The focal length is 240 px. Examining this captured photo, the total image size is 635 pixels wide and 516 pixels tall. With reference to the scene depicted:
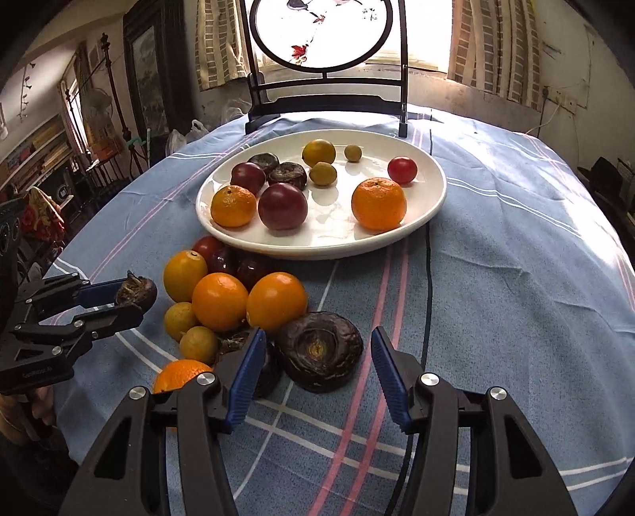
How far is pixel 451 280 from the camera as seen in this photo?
0.166 m

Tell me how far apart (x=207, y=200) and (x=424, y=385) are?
241 mm

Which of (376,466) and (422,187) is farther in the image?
(422,187)

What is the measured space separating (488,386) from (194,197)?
35.5 cm

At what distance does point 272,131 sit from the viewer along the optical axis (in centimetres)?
40.5

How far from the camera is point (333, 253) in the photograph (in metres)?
0.156

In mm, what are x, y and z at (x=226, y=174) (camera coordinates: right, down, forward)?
(-114, -118, 269)

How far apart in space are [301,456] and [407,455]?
0.179ft

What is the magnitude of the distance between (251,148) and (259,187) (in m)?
0.100

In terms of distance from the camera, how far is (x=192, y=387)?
68 mm

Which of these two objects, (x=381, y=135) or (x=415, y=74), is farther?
(x=415, y=74)

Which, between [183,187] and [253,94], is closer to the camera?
[183,187]

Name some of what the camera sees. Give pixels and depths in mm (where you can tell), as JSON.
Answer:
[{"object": "blue cloth", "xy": [515, 278], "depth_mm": 151}, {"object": "white plate", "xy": [428, 206]}]

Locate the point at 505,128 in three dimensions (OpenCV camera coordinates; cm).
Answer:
(88.5, -67.5, 75.2)

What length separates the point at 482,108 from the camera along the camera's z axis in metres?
0.754

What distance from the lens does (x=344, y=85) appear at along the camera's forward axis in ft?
3.146

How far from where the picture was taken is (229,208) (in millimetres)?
198

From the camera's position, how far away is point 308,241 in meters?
0.198
